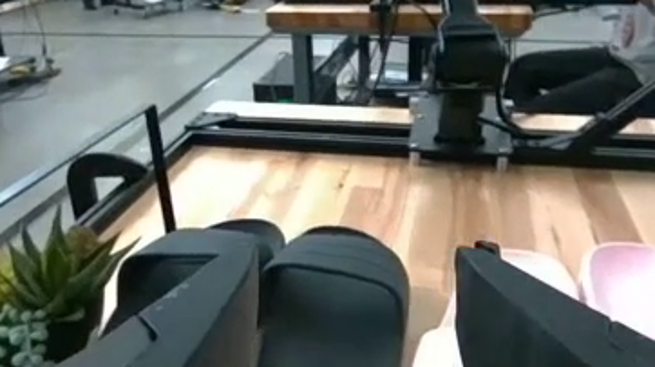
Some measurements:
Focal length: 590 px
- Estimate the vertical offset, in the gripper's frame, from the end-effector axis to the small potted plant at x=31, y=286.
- 0.153 m down
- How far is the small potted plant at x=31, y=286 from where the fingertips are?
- 0.355 m
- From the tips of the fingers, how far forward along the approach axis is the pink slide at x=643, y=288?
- 0.238 m
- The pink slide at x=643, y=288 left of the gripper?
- no
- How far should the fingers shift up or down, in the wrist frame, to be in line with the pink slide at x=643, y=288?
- 0.146 m down
